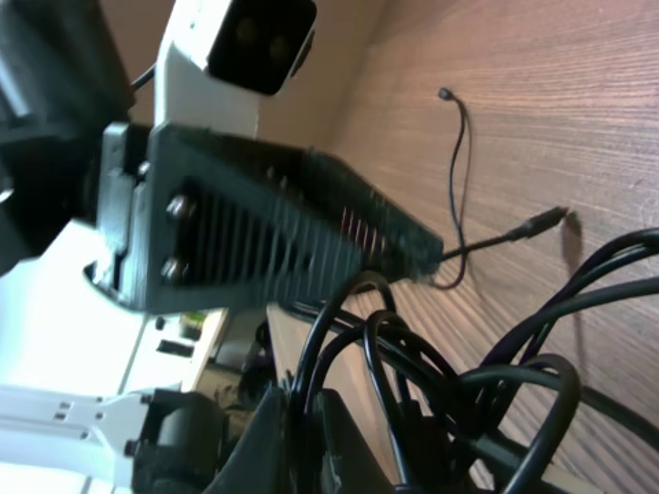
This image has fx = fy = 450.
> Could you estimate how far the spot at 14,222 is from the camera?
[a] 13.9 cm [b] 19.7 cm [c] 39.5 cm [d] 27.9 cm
b
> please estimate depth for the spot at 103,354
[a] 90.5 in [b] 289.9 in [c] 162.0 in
a
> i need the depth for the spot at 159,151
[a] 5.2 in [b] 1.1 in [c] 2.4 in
a
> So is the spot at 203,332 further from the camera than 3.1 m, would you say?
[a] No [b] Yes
a
